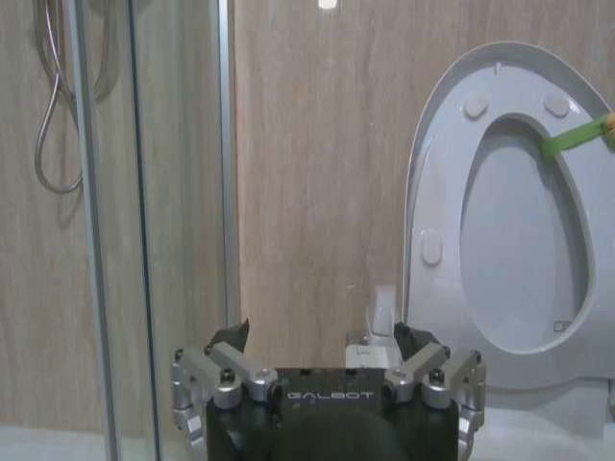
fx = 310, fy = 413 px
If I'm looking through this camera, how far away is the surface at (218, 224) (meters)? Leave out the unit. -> 0.851
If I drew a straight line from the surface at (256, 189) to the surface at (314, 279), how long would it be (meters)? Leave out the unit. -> 0.251
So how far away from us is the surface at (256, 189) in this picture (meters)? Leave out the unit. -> 0.874
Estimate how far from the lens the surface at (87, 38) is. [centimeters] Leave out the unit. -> 56.2
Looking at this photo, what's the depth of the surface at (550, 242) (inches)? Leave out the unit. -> 22.3
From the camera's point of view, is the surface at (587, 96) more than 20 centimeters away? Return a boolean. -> true
